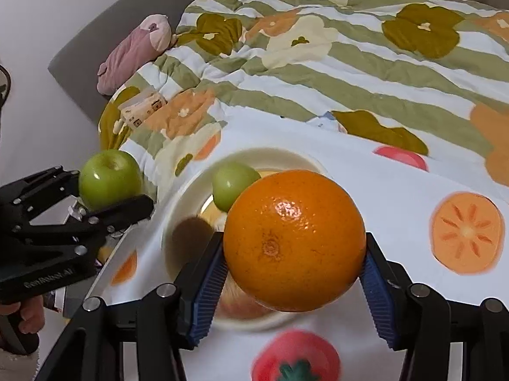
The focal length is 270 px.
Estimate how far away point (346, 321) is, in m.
0.202
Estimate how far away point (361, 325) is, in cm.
19.7
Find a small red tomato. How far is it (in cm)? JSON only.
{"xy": [392, 152], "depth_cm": 29.9}
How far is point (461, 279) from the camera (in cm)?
18.8
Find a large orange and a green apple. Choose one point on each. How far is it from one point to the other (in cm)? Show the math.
Large orange: at (293, 240), depth ≈ 8.6 cm
Green apple: at (110, 177), depth ≈ 15.7 cm
Gap across the image ≈ 12.8 cm
Depth gap = 15.7 - 8.6 = 7.1 cm
Straight-line distance = √(gap across the image² + depth gap²) = √(12.8² + 7.1²) = 14.6 cm
